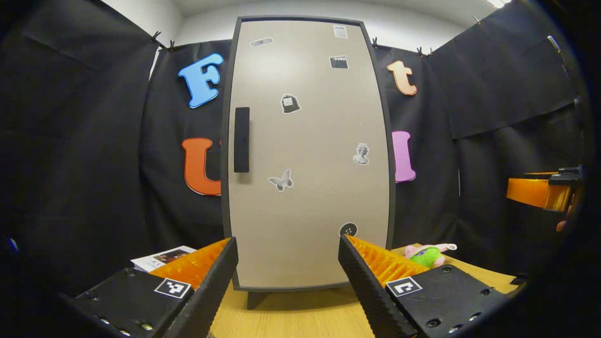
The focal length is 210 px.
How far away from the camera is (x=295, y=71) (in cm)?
41.1

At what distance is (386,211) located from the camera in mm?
428

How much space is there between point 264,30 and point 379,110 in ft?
1.254

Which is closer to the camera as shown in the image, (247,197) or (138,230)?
(247,197)

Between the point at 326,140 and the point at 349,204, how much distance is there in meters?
0.162

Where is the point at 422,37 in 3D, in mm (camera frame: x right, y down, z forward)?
(1043, -1185, 1107)

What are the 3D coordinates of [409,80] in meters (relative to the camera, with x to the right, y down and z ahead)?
(0.678, -0.591, 0.994)

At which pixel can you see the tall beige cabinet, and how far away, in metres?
(307, 154), 0.409 metres

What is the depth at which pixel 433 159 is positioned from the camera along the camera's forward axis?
38.04 inches

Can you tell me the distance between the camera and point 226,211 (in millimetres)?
390

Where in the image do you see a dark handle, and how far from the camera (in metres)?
(241, 138), 0.389 metres

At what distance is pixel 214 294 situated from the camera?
0.091 meters

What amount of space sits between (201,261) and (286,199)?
0.297m

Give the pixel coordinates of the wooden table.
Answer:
[300, 331]

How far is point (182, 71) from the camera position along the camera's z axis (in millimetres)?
882

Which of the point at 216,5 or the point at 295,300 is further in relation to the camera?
the point at 216,5

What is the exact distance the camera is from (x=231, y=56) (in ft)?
1.307

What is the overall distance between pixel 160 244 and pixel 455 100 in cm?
186.2

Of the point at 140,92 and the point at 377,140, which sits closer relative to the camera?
the point at 377,140

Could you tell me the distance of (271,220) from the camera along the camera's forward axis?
399 mm
